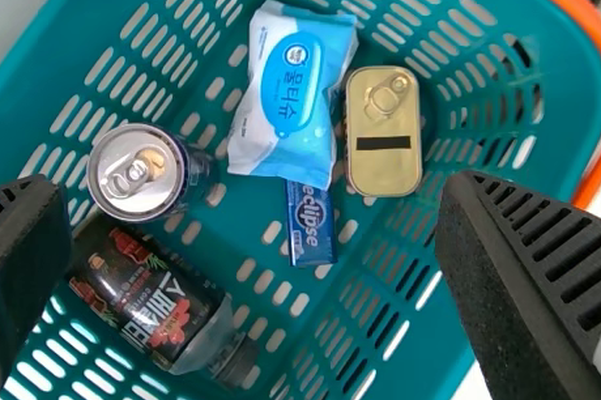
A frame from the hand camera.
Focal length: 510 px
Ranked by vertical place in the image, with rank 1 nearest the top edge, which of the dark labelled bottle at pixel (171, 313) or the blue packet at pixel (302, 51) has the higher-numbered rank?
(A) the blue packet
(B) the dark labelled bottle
(B) the dark labelled bottle
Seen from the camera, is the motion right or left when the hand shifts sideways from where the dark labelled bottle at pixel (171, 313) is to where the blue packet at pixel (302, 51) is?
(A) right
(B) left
(A) right
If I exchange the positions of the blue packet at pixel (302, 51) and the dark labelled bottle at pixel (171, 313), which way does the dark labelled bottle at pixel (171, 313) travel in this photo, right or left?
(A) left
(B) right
(B) right
